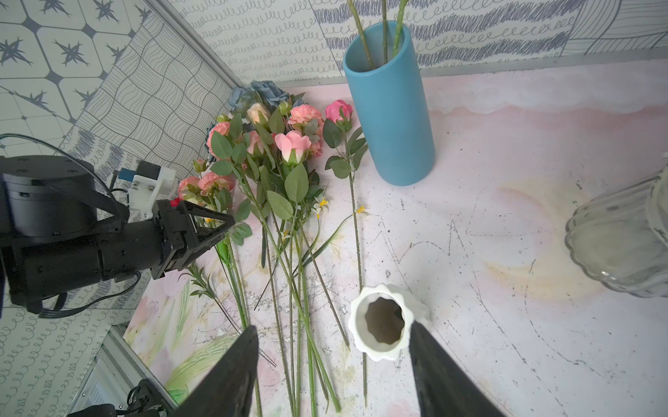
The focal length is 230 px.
Treating the image as a 2D array with row 0 at the bottom, is the pink flower at x=291, y=141 in a higher-numbered row than the small white vase at x=376, y=320?
A. no
B. yes
=> B
In the camera's view, shifting the gripper which way, right or left, would narrow the sideways gap to the pink flower at x=291, y=141?
A. left
B. right
=> A
If the photo is rotated 90 degrees clockwise, which ends up farther left: the small white vase at x=376, y=320 or the blue vase at x=386, y=89?
A. the small white vase
B. the blue vase
=> A
By the rule that equal-sized things look smaller with distance, which of two equal-sized objects at these positions would seem smallest, the small white vase at x=376, y=320 or the pink flower at x=291, y=141?
A. the pink flower
B. the small white vase
=> A
